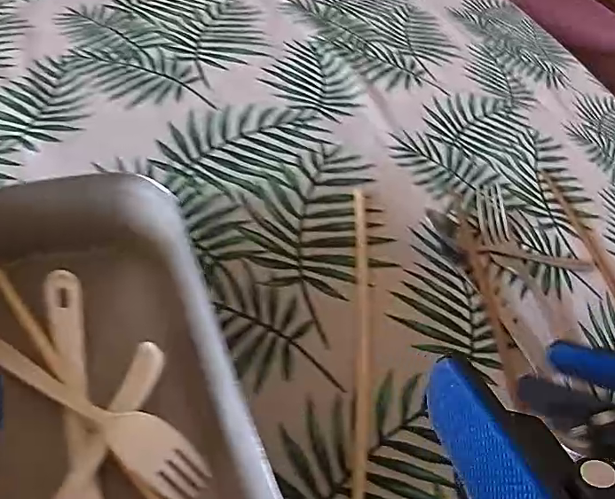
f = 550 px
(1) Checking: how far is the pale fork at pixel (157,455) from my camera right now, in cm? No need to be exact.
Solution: roughly 19 cm
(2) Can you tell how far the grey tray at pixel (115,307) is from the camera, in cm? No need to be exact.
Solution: roughly 25 cm
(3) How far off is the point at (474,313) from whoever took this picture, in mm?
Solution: roughly 304 mm
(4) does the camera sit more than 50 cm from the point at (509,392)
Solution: nope
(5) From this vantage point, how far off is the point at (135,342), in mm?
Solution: roughly 238 mm
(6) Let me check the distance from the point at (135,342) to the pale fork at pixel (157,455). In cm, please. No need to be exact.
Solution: roughly 6 cm
